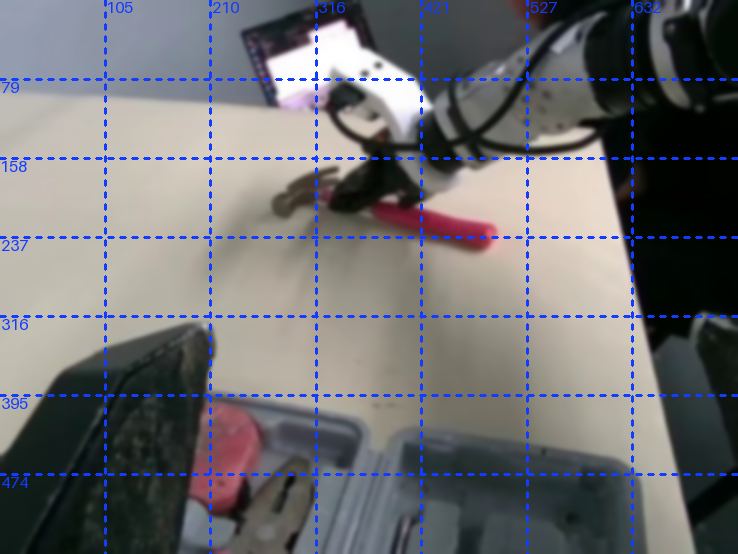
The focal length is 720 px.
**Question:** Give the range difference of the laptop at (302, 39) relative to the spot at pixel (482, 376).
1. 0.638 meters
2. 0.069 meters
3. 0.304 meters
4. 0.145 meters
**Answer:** 1.

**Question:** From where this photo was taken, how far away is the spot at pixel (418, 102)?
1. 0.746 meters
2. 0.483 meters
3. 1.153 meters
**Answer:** 2.

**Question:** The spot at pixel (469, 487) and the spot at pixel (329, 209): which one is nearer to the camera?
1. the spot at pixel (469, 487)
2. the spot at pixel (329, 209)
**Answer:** 1.

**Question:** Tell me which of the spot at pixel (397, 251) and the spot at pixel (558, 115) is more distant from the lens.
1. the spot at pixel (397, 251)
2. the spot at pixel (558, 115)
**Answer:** 1.

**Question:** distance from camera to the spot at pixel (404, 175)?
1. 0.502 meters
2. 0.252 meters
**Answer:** 1.

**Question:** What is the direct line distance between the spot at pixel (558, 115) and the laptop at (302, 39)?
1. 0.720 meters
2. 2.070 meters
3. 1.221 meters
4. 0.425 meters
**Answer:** 1.

